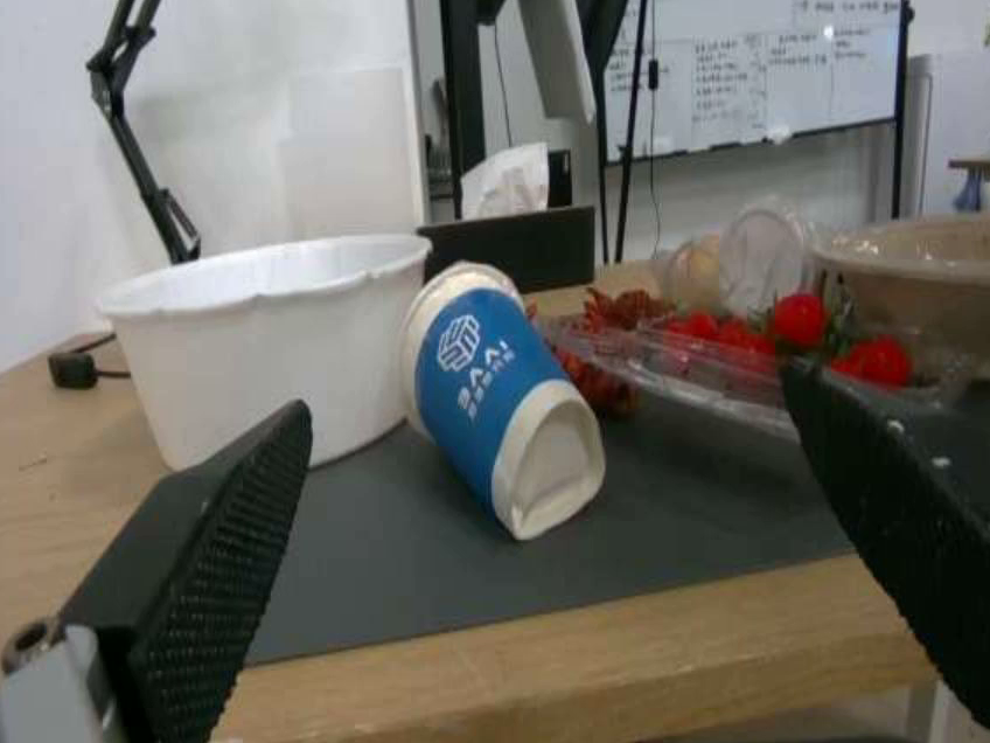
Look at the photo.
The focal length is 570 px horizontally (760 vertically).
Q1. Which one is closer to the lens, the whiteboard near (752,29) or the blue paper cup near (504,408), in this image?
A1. the blue paper cup

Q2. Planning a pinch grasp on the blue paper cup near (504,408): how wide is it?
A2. 0.08 meters

